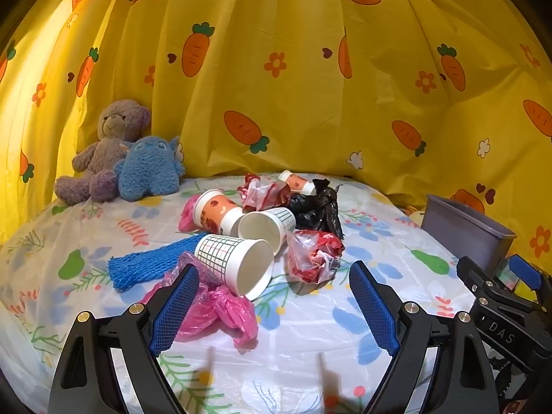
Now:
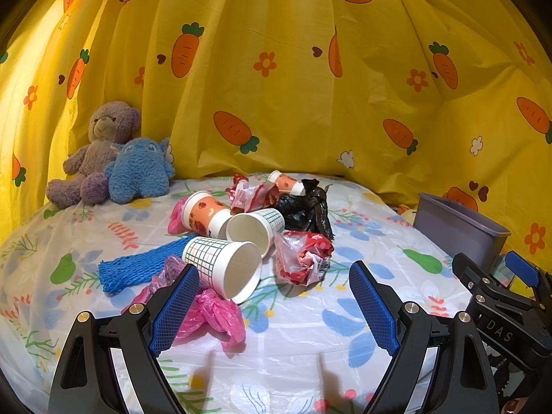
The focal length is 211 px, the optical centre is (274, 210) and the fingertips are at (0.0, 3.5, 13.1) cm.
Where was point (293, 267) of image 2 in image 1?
[304, 265]
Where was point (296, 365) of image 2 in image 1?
[307, 361]
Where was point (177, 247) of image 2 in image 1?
[188, 244]
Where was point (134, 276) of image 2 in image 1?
[145, 272]
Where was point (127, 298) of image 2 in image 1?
[138, 294]
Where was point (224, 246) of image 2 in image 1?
[237, 243]
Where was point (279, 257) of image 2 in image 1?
[291, 255]
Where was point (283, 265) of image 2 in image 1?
[295, 263]
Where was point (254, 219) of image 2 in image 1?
[266, 218]
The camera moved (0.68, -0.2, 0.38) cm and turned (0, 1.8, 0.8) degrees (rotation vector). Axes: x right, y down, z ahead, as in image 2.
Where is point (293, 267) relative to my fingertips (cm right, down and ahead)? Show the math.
In image 1: (304, 265)
Lens distortion: small
Corrected for the turn = (304, 265) rotated by (0, -1.8, -0.8) degrees = (298, 264)
Parallax in x = 298 - 293 = 5 px, too small to triangulate
Estimated depth ≈ 23.1 cm
Right of the camera ≈ 2.1 cm
Down from the camera ≈ 6.4 cm
Offset = (right, down, depth) - fingertips = (2.1, 6.4, 23.1) - (0.0, 3.5, 13.1) = (2.1, 2.9, 10.0) cm
Would the fingertips close on that exact spot? no
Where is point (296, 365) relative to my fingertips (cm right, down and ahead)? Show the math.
In image 1: (307, 361)
Lens distortion: too large to triangulate
Estimated depth ≈ 15.0 cm
Right of the camera ≈ 2.0 cm
Down from the camera ≈ 13.8 cm
Offset = (right, down, depth) - fingertips = (2.0, 13.8, 15.0) - (0.0, 3.5, 13.1) = (2.0, 10.3, 1.9) cm
Would the fingertips close on that exact spot? no
